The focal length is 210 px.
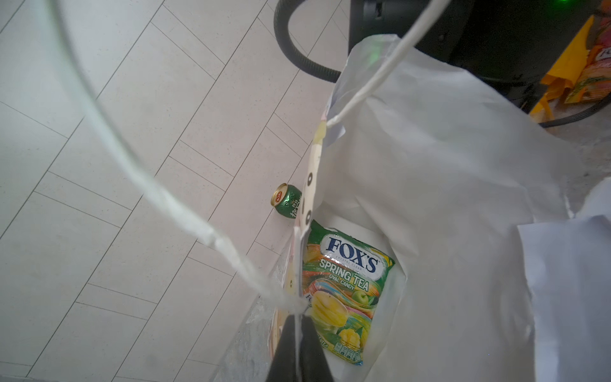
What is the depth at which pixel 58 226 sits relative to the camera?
375 mm

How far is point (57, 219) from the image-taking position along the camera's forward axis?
0.37m

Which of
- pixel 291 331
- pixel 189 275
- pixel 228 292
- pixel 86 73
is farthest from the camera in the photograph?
pixel 228 292

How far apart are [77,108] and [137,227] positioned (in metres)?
0.21

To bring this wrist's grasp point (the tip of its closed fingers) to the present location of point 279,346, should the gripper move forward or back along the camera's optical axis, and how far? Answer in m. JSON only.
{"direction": "back", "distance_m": 0.019}

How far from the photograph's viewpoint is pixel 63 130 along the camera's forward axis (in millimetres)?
357

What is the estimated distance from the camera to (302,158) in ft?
1.85

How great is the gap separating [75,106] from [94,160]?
85 millimetres

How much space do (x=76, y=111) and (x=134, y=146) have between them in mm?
90

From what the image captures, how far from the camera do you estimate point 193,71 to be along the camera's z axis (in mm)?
425

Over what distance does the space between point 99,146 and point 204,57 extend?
0.25 meters

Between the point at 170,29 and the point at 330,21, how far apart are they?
37.1 cm

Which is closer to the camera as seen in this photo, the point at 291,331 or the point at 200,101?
the point at 291,331

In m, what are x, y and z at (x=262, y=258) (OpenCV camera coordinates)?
(-0.085, 0.137, 0.558)

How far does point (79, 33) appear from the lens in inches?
13.64

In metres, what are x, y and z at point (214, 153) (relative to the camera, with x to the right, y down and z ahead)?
(-0.178, -0.100, 0.468)

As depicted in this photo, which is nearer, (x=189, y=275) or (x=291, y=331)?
(x=291, y=331)

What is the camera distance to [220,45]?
0.44 m

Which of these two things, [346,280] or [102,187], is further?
[102,187]

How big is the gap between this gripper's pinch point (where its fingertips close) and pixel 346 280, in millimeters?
161

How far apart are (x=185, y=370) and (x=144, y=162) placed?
0.46 metres

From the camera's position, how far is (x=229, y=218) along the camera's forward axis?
506 millimetres

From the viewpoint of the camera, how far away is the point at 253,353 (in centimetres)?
44.8

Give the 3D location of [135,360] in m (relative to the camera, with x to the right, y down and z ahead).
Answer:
(-0.350, 0.322, 0.465)

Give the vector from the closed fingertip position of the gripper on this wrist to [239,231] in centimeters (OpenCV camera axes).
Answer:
(-13.7, 1.6, 42.8)

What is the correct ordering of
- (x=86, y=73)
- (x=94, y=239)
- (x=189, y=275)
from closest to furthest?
1. (x=86, y=73)
2. (x=94, y=239)
3. (x=189, y=275)

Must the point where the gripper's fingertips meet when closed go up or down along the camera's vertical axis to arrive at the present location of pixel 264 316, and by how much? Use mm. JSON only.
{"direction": "down", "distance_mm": 187}
